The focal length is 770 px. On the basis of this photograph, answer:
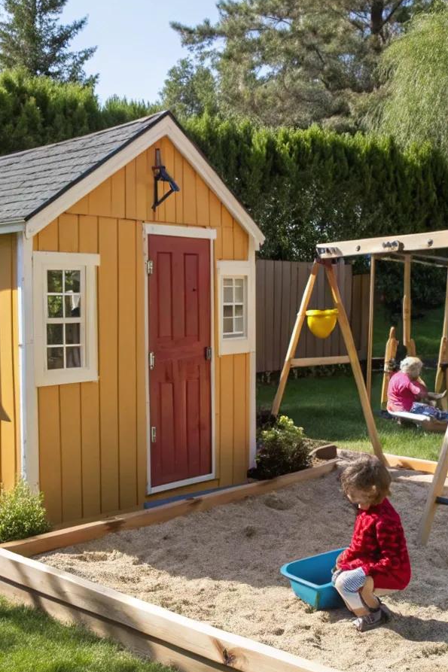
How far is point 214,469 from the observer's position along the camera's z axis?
751 cm

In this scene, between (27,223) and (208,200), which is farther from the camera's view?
(208,200)

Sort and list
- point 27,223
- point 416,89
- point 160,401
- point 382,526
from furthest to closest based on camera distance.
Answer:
point 416,89 > point 160,401 > point 27,223 > point 382,526

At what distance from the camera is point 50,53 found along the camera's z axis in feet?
106

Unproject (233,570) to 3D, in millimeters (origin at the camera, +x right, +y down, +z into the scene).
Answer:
(57, 1599, 5335)

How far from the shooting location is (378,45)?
23.9 meters

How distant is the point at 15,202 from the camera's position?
606cm

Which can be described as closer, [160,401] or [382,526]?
[382,526]

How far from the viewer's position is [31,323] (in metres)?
5.75

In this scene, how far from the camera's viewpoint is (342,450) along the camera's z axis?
8.95m

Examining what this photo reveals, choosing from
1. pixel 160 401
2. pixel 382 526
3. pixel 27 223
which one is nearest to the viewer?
pixel 382 526

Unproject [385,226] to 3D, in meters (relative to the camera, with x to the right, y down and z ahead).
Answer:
(3.56, -2.43, 17.14)

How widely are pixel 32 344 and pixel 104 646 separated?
2.41 meters

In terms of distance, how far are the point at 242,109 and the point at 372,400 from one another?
56.4 ft

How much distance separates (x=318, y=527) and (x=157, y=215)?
2983 millimetres

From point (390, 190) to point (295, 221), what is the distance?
263cm

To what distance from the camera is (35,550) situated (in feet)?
17.5

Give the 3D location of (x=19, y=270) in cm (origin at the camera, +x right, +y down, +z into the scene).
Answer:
(-156, -50, 575)

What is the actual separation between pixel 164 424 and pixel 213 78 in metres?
44.5

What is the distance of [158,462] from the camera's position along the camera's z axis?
6.93 meters

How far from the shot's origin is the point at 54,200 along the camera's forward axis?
577cm

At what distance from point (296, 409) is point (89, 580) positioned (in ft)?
22.8

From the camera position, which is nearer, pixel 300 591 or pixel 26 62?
pixel 300 591
